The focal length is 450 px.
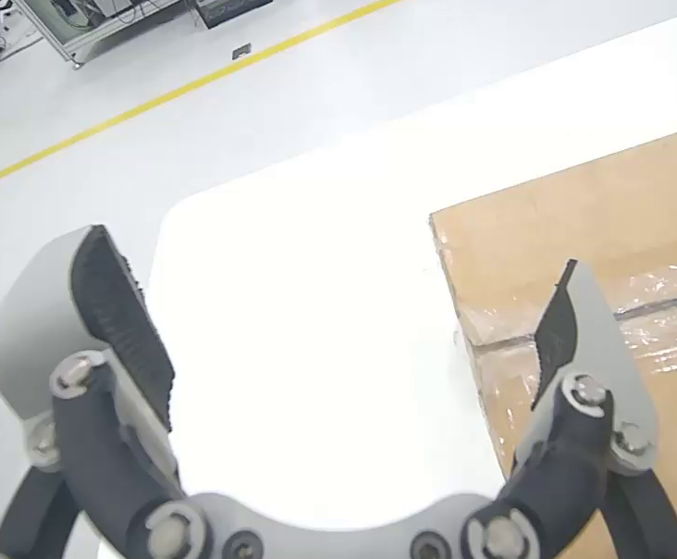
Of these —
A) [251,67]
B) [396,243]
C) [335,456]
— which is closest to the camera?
[335,456]

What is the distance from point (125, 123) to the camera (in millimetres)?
2377

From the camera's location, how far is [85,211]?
2.041 meters

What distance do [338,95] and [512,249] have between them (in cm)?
172.1

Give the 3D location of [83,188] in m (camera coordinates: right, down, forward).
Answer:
(-1.271, -0.451, 2.156)

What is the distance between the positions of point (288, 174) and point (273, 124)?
132.0 centimetres

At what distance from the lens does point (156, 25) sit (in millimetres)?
3039

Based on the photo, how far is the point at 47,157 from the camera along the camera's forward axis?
2497 millimetres

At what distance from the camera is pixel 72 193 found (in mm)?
2164

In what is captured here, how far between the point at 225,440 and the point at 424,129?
0.482m

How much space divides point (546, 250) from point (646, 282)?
0.058 metres

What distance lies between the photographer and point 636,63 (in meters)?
0.545

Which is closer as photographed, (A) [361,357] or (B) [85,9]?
(A) [361,357]

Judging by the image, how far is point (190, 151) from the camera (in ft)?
6.555

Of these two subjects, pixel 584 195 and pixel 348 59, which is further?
pixel 348 59

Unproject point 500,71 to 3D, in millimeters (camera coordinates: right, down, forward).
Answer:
(604, -770, 1570)

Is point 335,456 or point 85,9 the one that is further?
point 85,9

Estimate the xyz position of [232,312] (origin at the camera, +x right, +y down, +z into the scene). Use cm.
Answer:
(-13.7, 4.2, 58.1)

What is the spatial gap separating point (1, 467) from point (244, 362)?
139.3cm

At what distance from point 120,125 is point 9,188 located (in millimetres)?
760

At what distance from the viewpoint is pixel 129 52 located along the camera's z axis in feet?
9.679

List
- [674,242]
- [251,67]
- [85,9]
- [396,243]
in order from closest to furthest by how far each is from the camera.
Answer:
[674,242] < [396,243] < [251,67] < [85,9]

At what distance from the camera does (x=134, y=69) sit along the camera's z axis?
2.745 metres
